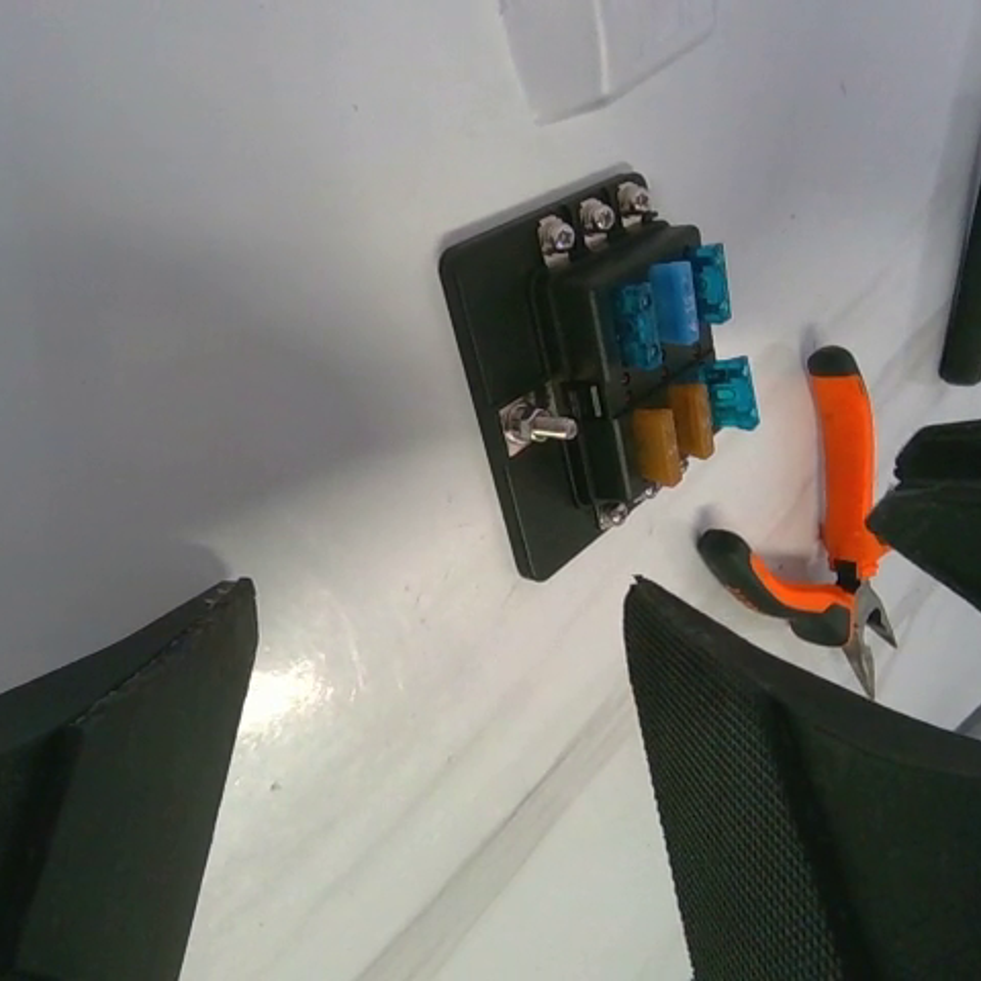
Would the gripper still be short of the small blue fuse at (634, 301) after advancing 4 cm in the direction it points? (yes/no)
yes

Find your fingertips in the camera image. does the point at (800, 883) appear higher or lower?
The point at (800, 883) is lower in the camera image.

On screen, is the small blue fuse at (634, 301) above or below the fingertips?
The small blue fuse at (634, 301) appears above the fingertips in the image.

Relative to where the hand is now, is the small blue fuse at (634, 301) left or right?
The small blue fuse at (634, 301)? right.

